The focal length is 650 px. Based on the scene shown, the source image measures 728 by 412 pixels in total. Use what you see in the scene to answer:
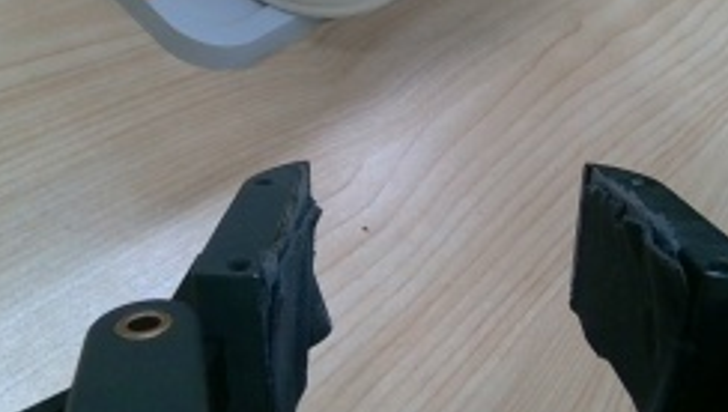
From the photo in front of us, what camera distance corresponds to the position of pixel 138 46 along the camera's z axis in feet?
0.705

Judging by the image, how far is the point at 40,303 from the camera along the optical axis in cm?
16.8

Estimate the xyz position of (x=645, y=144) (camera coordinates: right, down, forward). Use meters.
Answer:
(0.128, -0.028, 0.289)

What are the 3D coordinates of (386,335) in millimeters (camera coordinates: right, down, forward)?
(7, 40, 199)

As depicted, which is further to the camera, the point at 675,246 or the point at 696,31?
the point at 696,31

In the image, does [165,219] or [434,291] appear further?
[434,291]

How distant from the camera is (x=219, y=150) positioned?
208 mm

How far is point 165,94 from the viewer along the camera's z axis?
21.0 centimetres

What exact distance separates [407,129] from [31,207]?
0.127 meters

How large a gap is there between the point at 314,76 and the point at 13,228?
0.365 feet

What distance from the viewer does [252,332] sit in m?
0.075

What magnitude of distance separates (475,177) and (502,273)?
1.51 inches

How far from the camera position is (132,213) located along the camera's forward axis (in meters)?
0.188

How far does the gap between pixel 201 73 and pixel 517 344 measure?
13.9cm

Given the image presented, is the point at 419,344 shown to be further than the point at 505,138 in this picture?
No

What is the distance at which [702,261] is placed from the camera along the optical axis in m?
0.074

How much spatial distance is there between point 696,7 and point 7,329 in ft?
1.225

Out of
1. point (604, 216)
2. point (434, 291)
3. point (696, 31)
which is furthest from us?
point (696, 31)

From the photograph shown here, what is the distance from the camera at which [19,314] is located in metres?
0.165

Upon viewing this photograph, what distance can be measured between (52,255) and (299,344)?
11.2cm

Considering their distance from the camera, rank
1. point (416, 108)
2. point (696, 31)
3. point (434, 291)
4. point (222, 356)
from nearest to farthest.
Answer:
point (222, 356), point (434, 291), point (416, 108), point (696, 31)

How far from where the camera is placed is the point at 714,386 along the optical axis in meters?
0.076

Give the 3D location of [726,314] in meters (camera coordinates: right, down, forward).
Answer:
(0.042, 0.013, 0.073)
